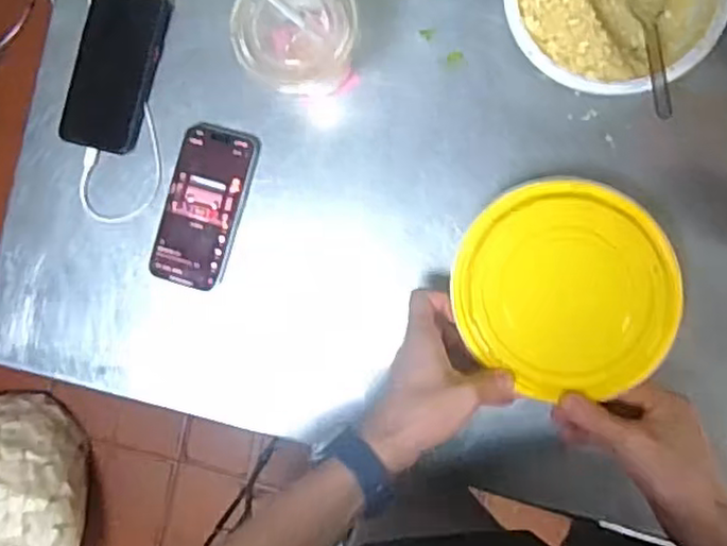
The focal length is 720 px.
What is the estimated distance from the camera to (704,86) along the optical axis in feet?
1.973

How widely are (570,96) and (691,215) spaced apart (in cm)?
14.8

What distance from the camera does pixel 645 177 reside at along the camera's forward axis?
24.86 inches

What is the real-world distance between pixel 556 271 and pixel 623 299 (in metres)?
0.053

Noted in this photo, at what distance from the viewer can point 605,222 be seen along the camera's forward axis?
1.830 feet

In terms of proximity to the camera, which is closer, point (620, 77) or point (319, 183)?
point (620, 77)

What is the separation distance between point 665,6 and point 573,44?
101mm

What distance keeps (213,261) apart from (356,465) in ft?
0.795

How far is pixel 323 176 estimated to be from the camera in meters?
0.652

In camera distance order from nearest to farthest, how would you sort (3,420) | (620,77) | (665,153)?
(620,77) → (665,153) → (3,420)

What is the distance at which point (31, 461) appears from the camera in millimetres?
1337

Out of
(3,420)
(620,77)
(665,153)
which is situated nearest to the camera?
(620,77)

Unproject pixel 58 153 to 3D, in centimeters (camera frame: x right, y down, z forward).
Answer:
(-29.5, -11.6, 67.3)

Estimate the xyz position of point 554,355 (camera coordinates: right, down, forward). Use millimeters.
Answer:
(146, 61, 572)

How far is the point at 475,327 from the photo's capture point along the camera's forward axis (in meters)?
0.578

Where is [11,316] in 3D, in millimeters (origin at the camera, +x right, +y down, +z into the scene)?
(-339, 39, 685)

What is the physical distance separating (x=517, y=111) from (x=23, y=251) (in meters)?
0.483

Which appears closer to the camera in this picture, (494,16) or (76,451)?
(494,16)

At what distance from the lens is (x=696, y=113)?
2.004 ft

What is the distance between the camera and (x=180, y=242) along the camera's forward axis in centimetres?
65.4

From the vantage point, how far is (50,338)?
0.683 metres

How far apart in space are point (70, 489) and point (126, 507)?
16.5cm

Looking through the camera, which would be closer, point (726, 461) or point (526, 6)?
point (526, 6)
